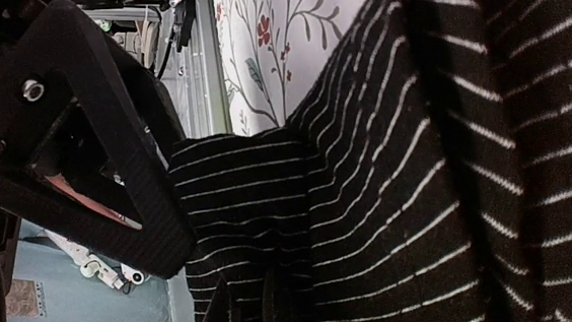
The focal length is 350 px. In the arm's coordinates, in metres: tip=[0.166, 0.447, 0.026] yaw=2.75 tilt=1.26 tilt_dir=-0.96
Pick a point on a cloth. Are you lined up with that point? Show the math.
Cloth: pixel (341, 226)
Going straight down, the gripper lands at: (329, 273)
Gap right in the picture ≈ 0.022 m
Gap up in the picture ≈ 0.022 m
Picture right, in the arm's axes = (cos(yaw), sin(yaw)) = (cos(2.75), sin(2.75)) = (-0.924, 0.382)
Picture up, in the arm's axes = (-sin(yaw), cos(yaw)) = (-0.382, -0.924)
Move = gap right × picture right + gap up × picture up = 0.022 × (-0.924, 0.382) + 0.022 × (-0.382, -0.924) = (-0.029, -0.012) m
New position = tip + move = (0.166, 0.447) + (-0.029, -0.012) = (0.137, 0.435) m
Distance to move = √((-0.029)² + (-0.012)²) = 0.031 m
Lined up (within 0.02 m)? 0.031 ≥ 0.02, so no
